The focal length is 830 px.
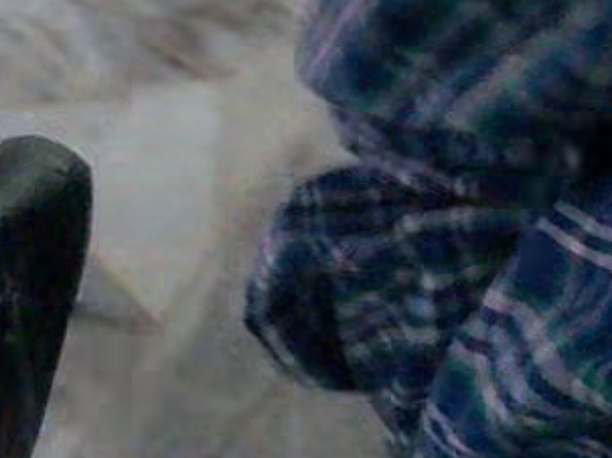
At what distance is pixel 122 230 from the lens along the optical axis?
0.759 metres

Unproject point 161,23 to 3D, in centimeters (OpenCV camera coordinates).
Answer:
(-14.6, -20.8, 81.2)

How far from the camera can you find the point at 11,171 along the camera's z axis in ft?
0.271

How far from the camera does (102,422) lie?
0.714 metres

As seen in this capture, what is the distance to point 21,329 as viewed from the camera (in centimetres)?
8.0

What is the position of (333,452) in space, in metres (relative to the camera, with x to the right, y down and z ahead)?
(0.022, 0.179, 0.684)

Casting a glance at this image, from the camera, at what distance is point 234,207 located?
75.3cm

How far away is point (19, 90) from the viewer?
0.810m

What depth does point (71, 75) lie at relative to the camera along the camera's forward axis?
80.8 centimetres

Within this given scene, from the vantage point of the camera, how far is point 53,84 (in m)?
0.807

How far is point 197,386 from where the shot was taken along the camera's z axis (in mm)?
713

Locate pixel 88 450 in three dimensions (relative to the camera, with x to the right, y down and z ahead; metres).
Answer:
(-0.182, 0.184, 0.710)
